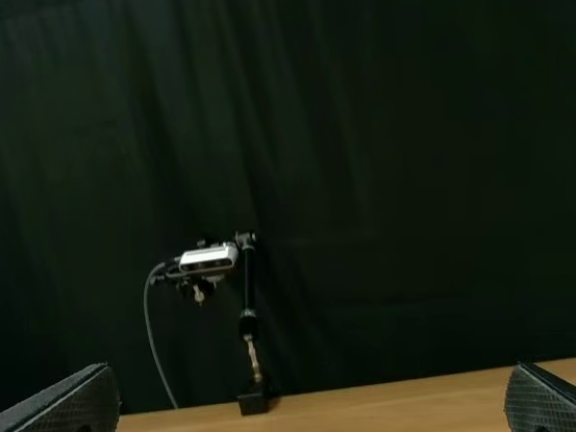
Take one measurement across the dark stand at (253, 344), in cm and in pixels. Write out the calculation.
Real span ≈ 31.7 cm
Opposite edges: (253, 233), (254, 413)
Apparent span = sqrt((254 - 253)^2 + (413 - 233)^2) = 180 px
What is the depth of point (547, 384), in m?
0.078
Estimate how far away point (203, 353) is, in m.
0.804
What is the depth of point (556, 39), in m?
0.644
